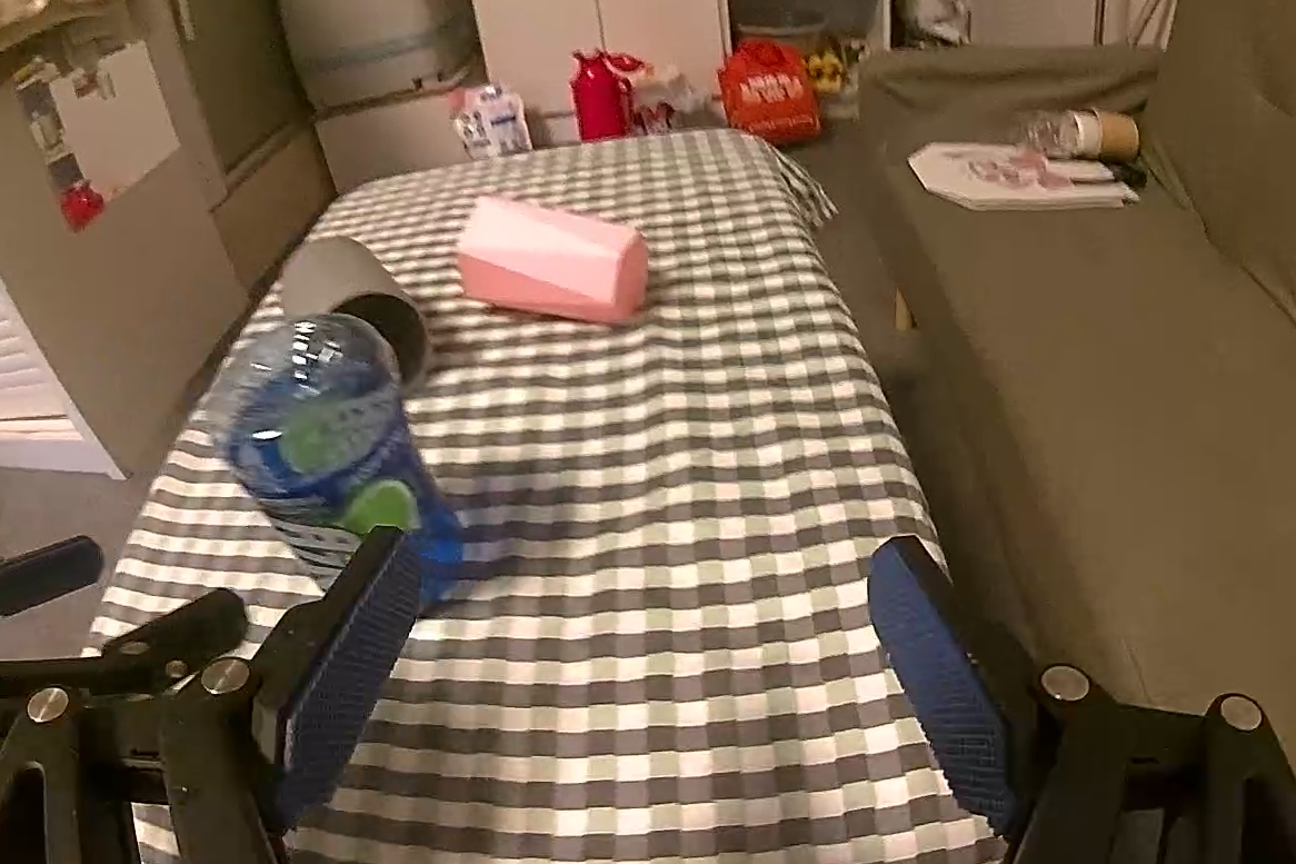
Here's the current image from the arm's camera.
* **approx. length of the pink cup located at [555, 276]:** 109 mm
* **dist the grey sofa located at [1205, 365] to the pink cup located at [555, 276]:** 672 mm
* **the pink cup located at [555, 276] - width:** 60 mm
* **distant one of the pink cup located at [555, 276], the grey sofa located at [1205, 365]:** The grey sofa
